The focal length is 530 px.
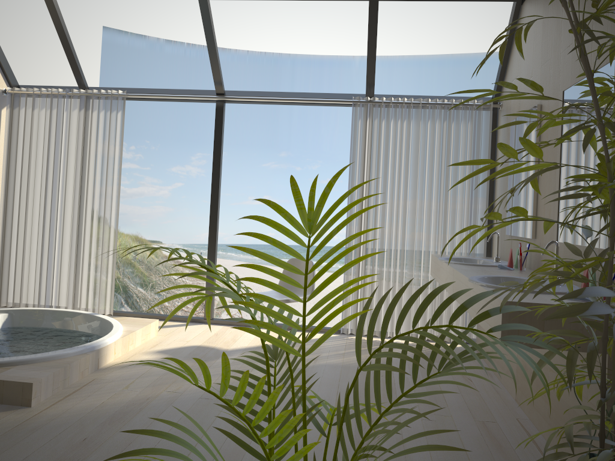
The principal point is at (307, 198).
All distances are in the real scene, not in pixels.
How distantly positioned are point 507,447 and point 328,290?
12.5 meters

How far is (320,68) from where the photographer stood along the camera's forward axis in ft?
49.9

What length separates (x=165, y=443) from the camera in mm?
2409

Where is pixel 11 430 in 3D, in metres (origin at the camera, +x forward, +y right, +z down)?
(2.45, -1.37, 1.07)

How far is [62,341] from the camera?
3.94 metres

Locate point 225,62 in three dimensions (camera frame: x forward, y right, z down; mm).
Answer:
(15020, -2316, -3858)

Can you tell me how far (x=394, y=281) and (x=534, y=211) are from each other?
4.93ft

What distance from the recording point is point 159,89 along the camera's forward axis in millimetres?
5020

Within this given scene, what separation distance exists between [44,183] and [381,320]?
3.35m

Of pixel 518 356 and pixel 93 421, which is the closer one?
pixel 93 421

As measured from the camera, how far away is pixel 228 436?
1.14 m

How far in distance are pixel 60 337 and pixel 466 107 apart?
3759 mm

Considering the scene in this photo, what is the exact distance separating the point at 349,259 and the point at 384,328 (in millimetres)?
3603

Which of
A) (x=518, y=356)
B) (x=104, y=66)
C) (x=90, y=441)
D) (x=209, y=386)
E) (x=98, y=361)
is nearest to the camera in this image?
(x=209, y=386)

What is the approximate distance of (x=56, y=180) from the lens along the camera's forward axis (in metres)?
4.99

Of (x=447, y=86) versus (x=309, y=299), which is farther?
(x=447, y=86)

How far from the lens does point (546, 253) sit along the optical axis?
47.9 inches

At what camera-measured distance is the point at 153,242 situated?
14.4 meters

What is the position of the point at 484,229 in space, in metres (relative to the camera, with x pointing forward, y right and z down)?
(4.49, 1.50, 0.26)

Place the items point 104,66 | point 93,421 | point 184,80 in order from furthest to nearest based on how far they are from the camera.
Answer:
point 184,80
point 104,66
point 93,421

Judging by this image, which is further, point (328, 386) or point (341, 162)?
point (341, 162)

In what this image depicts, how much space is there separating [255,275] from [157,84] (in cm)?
593

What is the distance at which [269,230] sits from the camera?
49.6ft
